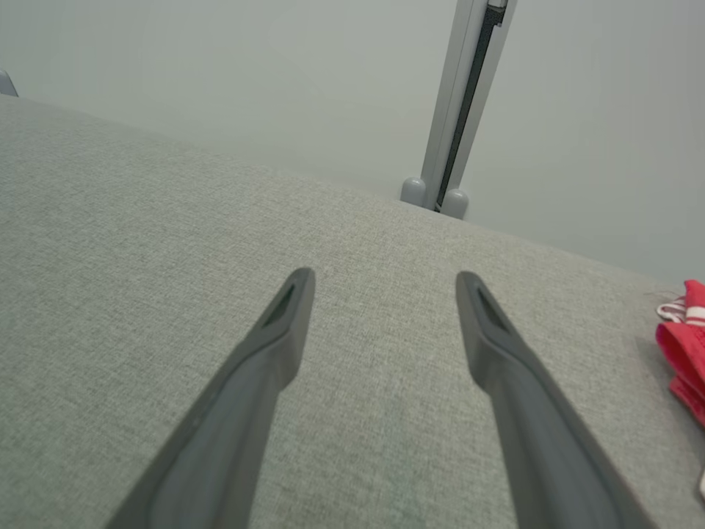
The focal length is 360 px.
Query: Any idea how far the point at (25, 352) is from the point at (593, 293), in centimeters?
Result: 31.2 cm
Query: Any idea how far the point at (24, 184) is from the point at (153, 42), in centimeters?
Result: 48.4 cm
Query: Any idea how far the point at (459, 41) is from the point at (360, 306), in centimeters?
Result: 40.6 cm
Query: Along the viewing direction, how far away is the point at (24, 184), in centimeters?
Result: 26.4 cm
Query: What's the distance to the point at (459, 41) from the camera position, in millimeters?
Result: 433 mm
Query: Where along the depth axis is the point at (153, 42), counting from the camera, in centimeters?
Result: 61.5 cm
